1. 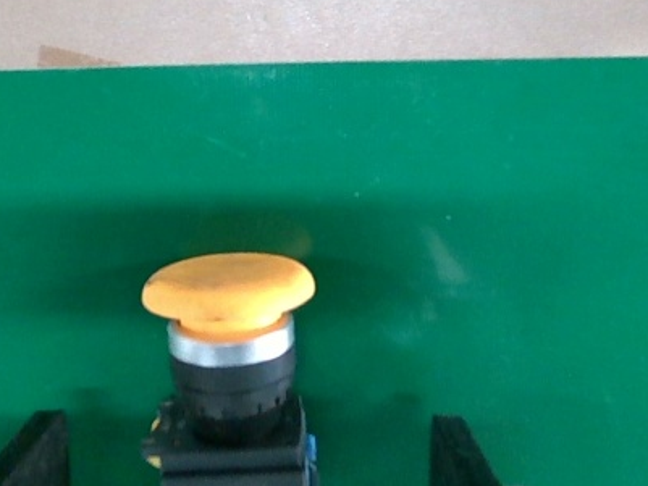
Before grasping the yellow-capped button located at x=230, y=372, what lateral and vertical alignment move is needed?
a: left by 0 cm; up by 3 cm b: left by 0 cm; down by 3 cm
a
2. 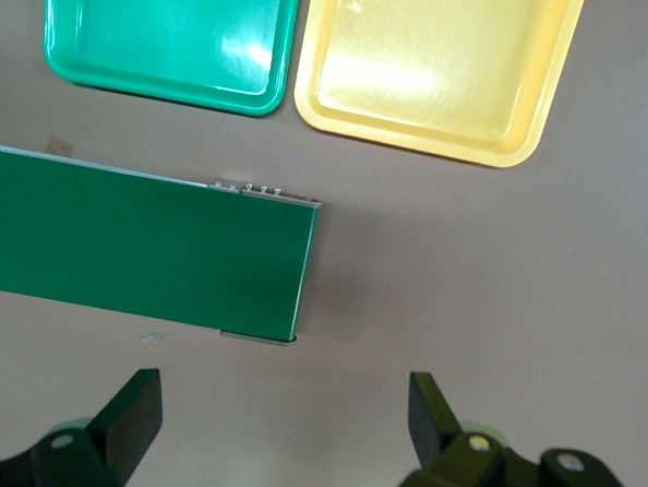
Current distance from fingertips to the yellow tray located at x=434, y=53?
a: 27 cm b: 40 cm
b
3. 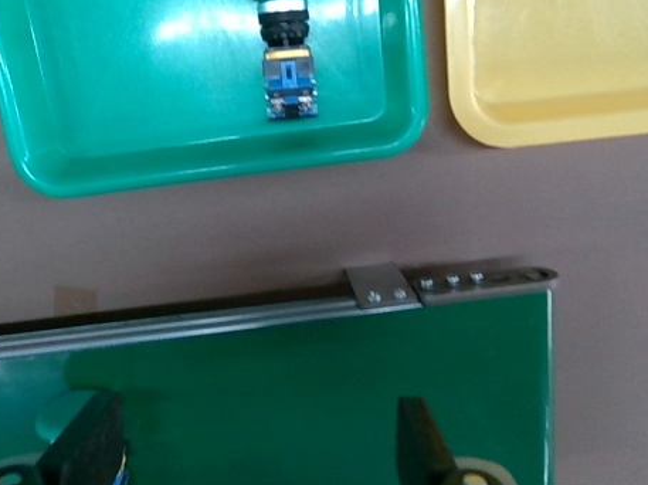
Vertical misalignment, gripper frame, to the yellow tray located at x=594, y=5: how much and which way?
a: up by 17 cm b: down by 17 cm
a
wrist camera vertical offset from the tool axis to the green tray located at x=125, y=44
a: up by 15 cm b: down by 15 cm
a
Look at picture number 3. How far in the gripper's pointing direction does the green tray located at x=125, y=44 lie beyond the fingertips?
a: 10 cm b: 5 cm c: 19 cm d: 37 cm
c
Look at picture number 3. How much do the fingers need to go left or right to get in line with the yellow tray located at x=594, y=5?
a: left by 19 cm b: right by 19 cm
b
